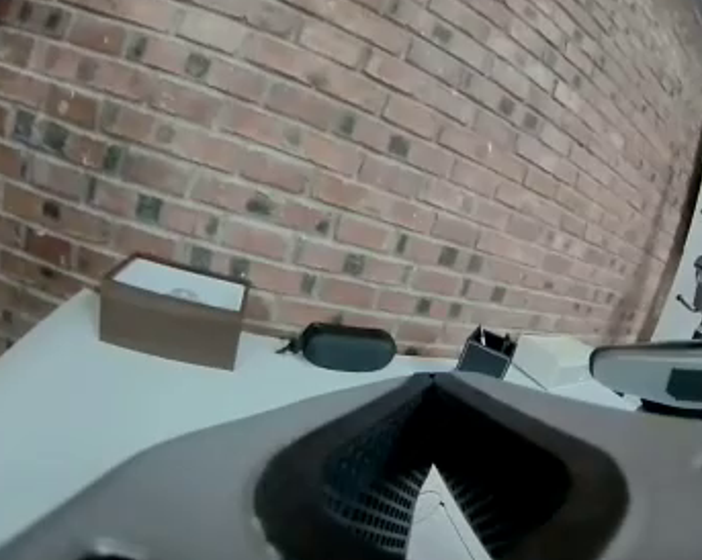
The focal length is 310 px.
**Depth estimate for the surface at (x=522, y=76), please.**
19.9 inches

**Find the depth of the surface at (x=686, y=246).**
32.3 inches

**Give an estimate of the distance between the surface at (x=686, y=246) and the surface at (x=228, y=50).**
66.0 inches

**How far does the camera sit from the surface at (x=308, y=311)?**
23.6 inches

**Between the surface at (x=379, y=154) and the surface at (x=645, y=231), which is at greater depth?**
the surface at (x=645, y=231)

